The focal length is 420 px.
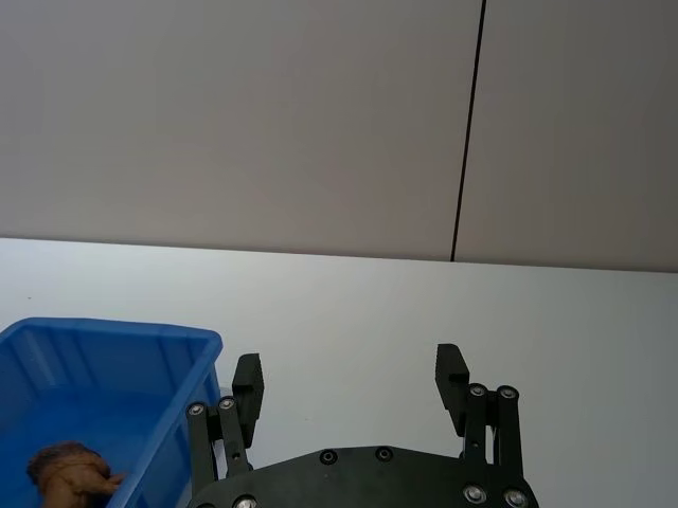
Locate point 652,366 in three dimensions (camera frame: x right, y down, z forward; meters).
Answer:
(0.293, 0.105, 0.385)

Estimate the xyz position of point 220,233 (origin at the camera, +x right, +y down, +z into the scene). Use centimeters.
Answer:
(-16.3, -3.0, 58.6)

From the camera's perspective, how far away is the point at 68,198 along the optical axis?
1.930 ft

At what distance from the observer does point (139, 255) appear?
1.879 feet

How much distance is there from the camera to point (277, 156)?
0.52 meters

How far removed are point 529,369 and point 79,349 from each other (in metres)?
0.39

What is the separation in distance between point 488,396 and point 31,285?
1.863 feet

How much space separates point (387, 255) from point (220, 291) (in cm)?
22.3

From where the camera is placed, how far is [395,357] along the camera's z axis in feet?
1.32

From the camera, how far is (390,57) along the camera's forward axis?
44.8 cm

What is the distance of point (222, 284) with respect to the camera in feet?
1.68

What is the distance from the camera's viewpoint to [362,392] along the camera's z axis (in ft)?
1.21

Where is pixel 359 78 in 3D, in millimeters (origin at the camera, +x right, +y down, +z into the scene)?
(25, -196, 463)

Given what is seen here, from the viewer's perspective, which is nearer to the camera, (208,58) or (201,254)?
(208,58)

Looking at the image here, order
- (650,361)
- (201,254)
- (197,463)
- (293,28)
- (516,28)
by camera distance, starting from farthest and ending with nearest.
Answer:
1. (201,254)
2. (293,28)
3. (516,28)
4. (650,361)
5. (197,463)

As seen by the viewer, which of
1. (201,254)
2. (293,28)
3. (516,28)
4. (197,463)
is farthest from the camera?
(201,254)

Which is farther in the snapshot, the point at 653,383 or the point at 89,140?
the point at 89,140

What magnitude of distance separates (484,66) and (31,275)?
0.60 meters

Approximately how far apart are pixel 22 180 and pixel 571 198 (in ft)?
2.39

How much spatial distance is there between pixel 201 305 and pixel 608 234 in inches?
19.50

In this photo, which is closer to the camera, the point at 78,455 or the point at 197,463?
the point at 197,463

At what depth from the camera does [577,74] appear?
1.401 feet

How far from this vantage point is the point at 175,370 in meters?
0.34
